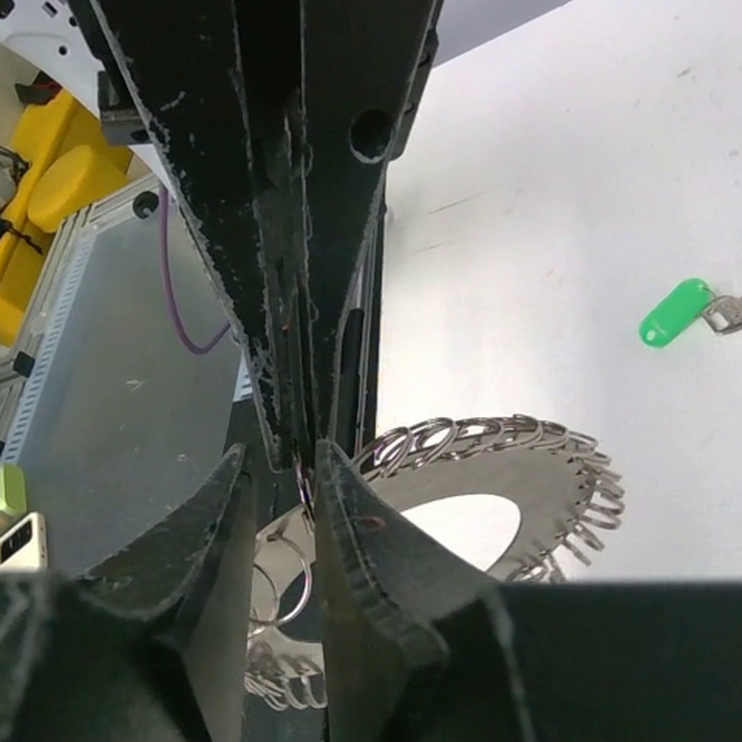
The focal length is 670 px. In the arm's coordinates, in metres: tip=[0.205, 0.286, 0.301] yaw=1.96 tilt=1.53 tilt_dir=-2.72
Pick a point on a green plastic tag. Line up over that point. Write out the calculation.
Green plastic tag: pixel (677, 309)
Going straight down, the gripper lands at: (284, 456)
Error right in the image ≈ 0.098 m
Error up in the image ≈ 0.195 m
Image right, in the arm's axes = (cos(yaw), sin(yaw)) = (cos(1.96), sin(1.96)) = (-0.379, 0.925)
Image up, in the arm's axes = (-sin(yaw), cos(yaw)) = (-0.925, -0.379)
Move = error right × image right + error up × image up = 0.098 × (-0.379, 0.925) + 0.195 × (-0.925, -0.379) = (-0.218, 0.017) m
New position = tip + move = (0.205, 0.286) + (-0.218, 0.017) = (-0.013, 0.303) m
Length of the move = √((-0.218)² + 0.017²) = 0.219 m
Lined up before moving (within 0.02 m)? 0.219 ≥ 0.02, so no
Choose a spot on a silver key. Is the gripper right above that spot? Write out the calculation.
Silver key: pixel (728, 316)
Going straight down, the gripper lands at: (284, 456)
Error right in the image ≈ 0.122 m
Error up in the image ≈ 0.188 m
Image right, in the arm's axes = (cos(yaw), sin(yaw)) = (cos(1.96), sin(1.96)) = (-0.379, 0.925)
Image up, in the arm's axes = (-sin(yaw), cos(yaw)) = (-0.925, -0.379)
Move = error right × image right + error up × image up = 0.122 × (-0.379, 0.925) + 0.188 × (-0.925, -0.379) = (-0.220, 0.042) m
New position = tip + move = (0.205, 0.286) + (-0.220, 0.042) = (-0.015, 0.328) m
Length of the move = √((-0.220)² + 0.042²) = 0.224 m
Lined up (within 0.02 m)? 0.224 ≥ 0.02, so no
